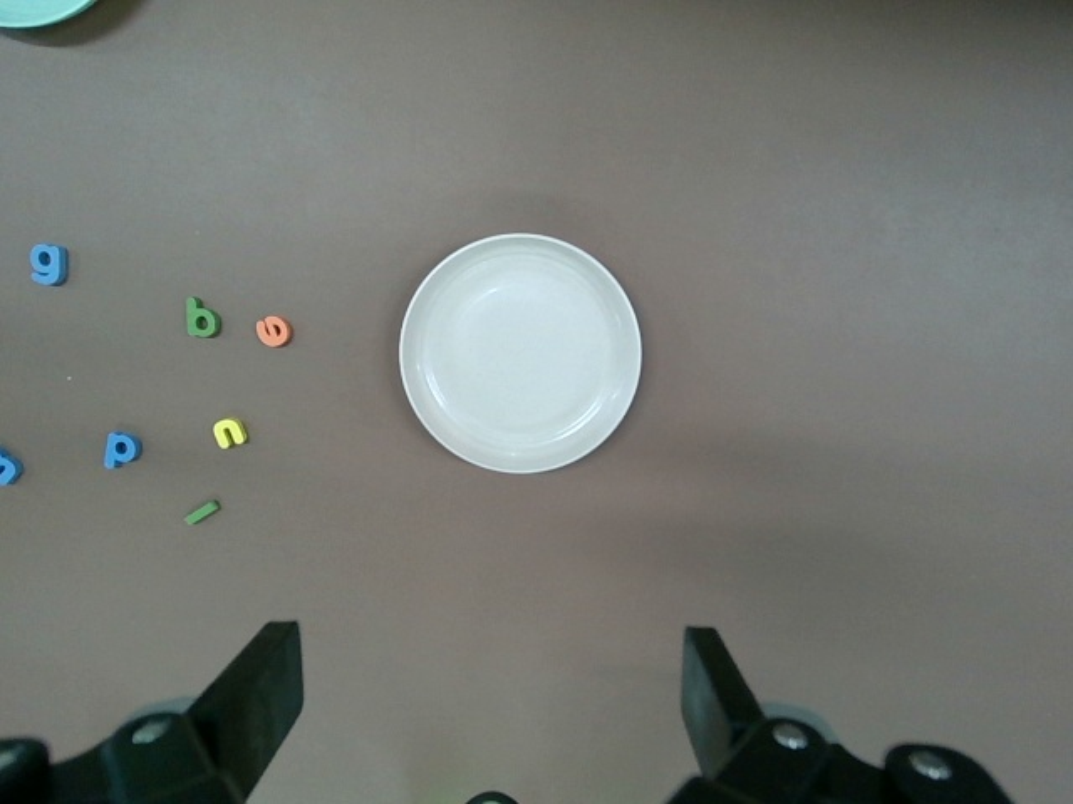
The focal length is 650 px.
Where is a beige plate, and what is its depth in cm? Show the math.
Location: (518, 352)
Edges: (435, 268), (605, 439)
Apparent size = √((605 − 435)² + (439 − 268)²) = 241 px
Real size ≈ 19.9 cm
Distance from the camera = focal length × real size / apparent size = 650 × 19.9 / 241 = 53.7 cm
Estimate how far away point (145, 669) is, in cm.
61.9
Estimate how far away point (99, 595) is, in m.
0.603
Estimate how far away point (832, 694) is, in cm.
62.0
